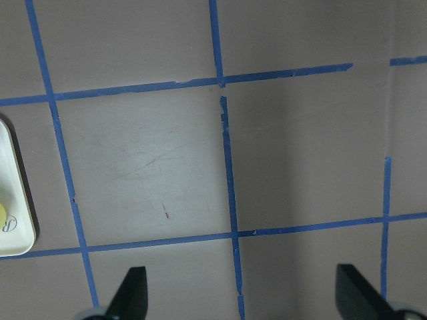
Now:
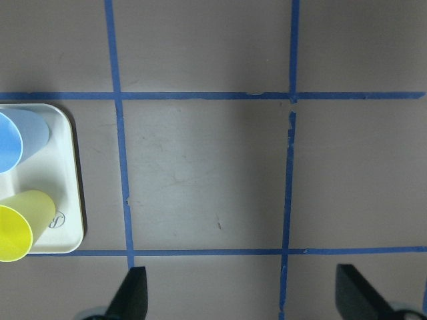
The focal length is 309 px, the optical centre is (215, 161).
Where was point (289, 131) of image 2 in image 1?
[221, 115]
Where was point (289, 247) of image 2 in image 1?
[238, 229]
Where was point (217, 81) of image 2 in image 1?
[145, 74]
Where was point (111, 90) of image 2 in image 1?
[44, 93]
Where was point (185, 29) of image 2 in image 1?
[106, 26]
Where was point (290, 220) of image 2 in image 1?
[236, 203]
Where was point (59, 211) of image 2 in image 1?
[10, 215]
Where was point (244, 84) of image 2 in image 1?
[171, 74]
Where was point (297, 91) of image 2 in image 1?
[224, 75]
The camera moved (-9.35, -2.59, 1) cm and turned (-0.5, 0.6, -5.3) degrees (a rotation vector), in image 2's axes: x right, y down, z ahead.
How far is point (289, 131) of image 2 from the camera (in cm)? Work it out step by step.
Match in image 1: (221, 115)
Lens distortion: small
Corrected for the turn = (221, 115) rotated by (0.5, -0.6, 5.3) degrees = (222, 113)
Disparity in x = 222 − 289 = -67 px
Pixels from centre = 222 − 215 = 7 px
Depth = (focal length × move right − pixels from centre × move ahead) / disparity = (309 × (-9.35) − 7 × 1) / (-67) = (-2889.15 − 7) / (-67) = -2896.15 / (-67) = 43.2 cm
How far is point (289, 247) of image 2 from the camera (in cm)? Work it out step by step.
Match in image 1: (238, 229)
Lens distortion: small
Corrected for the turn = (238, 229) rotated by (0.5, -0.6, 5.3) degrees = (228, 228)
Disparity in x = 228 − 289 = -61 px
Pixels from centre = 228 − 215 = 13 px
Depth = (focal length × move right − pixels from centre × move ahead) / disparity = (309 × (-9.35) − 13 × 1) / (-61) = (-2889.15 − 13) / (-61) = -2902.15 / (-61) = 47.6 cm
